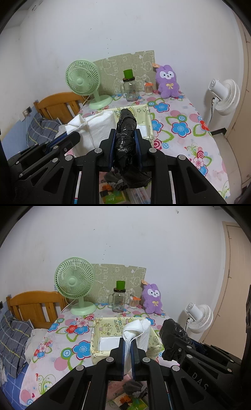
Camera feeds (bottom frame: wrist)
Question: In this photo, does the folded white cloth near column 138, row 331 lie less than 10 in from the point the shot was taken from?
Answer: Yes.

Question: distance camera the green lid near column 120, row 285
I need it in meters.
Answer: Roughly 0.52 m from the viewpoint.

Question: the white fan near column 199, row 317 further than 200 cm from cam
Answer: No.

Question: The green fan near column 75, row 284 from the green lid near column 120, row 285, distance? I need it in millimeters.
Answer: That's roughly 247 mm.

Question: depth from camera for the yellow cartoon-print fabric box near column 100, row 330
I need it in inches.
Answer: Maybe 14 in.

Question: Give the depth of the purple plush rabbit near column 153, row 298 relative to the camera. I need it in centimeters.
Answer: The camera is 60 cm from the purple plush rabbit near column 153, row 298.

